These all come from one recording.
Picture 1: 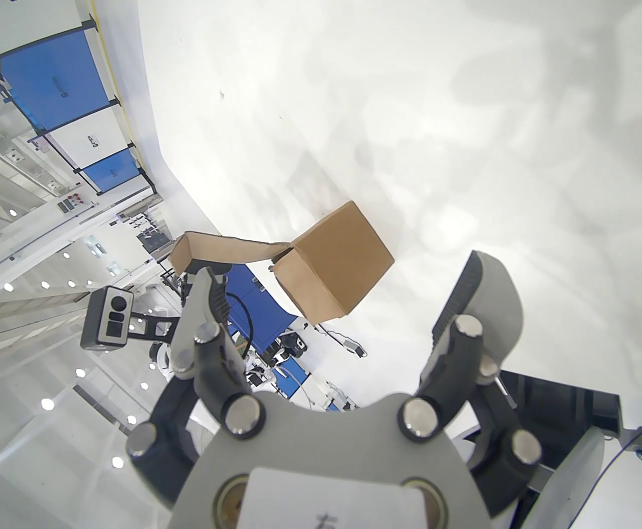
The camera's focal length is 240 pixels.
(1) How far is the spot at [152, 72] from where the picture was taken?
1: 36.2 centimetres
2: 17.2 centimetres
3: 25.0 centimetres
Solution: 1: 36.2 centimetres
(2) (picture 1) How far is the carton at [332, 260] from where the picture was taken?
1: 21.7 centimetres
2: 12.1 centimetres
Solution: 1: 21.7 centimetres
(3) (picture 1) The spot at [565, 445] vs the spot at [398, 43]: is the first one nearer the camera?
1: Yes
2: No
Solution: 2: No
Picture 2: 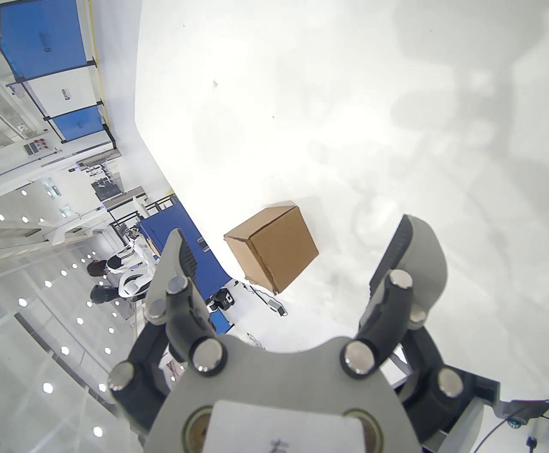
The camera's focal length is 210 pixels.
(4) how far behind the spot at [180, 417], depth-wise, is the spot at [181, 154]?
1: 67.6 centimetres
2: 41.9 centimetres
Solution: 2: 41.9 centimetres
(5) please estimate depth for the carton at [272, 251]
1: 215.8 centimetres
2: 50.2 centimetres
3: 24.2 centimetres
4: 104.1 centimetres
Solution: 3: 24.2 centimetres
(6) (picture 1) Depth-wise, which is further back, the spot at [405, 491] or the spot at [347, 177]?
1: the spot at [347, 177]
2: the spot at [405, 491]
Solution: 1: the spot at [347, 177]
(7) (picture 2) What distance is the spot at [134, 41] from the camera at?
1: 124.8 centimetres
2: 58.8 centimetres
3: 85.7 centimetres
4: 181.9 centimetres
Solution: 4: 181.9 centimetres
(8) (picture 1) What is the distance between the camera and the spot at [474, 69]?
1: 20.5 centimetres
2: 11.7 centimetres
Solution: 2: 11.7 centimetres
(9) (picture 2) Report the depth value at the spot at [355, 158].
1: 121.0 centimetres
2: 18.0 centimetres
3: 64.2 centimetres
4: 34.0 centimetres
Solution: 2: 18.0 centimetres
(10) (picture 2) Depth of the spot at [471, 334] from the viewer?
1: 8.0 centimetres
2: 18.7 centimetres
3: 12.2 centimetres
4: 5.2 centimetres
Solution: 2: 18.7 centimetres
